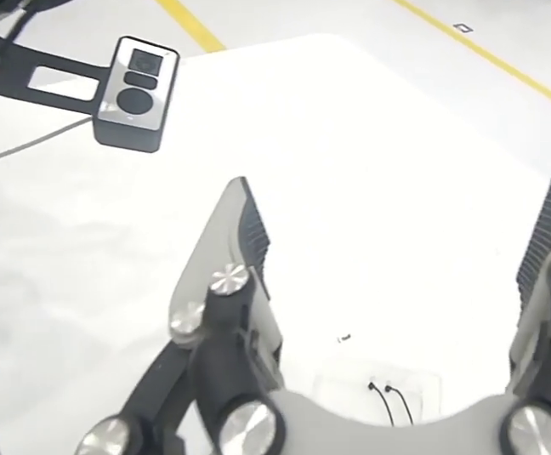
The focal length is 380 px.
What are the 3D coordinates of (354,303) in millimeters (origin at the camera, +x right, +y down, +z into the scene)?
(79, 72, 377)

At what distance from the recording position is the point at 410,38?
208.1 centimetres

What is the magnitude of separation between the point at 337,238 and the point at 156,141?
8.74 inches

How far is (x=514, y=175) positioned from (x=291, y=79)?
0.38 metres

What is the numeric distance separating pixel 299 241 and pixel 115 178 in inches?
8.26

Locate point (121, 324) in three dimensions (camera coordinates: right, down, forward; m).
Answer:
(-0.113, 0.073, 0.377)

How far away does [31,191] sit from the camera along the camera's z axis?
18.18 inches

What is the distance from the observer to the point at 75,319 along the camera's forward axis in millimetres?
382

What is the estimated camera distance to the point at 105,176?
47.6 centimetres

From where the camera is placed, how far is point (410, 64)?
1.90 metres

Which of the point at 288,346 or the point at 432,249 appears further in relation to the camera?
the point at 432,249

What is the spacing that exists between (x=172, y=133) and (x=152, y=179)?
79 mm

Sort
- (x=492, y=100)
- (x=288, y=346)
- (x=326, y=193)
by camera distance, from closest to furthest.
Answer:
(x=288, y=346) → (x=326, y=193) → (x=492, y=100)

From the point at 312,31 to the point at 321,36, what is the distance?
1.54 m

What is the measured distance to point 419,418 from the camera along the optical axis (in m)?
0.31

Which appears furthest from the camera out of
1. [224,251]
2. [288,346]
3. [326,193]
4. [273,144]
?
[273,144]

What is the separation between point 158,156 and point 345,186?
0.718ft

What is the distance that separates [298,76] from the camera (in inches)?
23.91

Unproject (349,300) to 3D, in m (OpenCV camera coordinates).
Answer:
(0.075, 0.070, 0.379)

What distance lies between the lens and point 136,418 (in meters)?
0.09

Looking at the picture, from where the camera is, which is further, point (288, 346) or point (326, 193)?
point (326, 193)

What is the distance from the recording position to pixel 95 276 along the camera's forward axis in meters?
0.41

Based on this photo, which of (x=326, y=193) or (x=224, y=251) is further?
(x=326, y=193)
